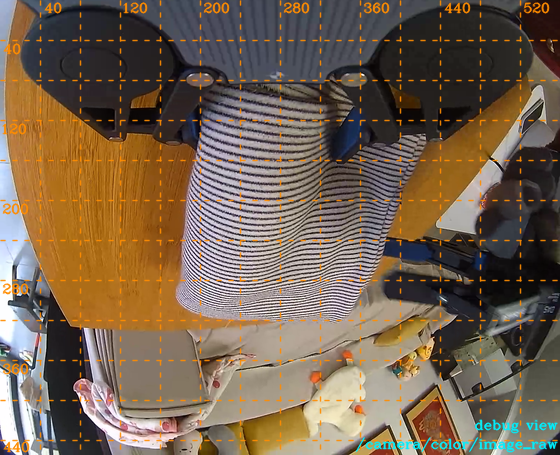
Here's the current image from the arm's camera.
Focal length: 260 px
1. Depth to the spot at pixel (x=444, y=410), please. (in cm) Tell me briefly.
Estimated at 162.6 cm.
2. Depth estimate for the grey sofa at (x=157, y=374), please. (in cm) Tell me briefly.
50.9 cm, roughly.
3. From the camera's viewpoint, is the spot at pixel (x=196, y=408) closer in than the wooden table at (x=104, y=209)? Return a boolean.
false
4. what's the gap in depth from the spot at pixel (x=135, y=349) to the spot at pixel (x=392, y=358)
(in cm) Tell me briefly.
by 114.7 cm
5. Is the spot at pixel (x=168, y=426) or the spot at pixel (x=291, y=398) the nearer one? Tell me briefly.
Going with the spot at pixel (x=168, y=426).
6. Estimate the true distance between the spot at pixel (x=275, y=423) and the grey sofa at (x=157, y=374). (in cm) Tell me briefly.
Close to 101.7 cm.
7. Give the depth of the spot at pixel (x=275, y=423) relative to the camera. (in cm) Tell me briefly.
That's 112.1 cm.
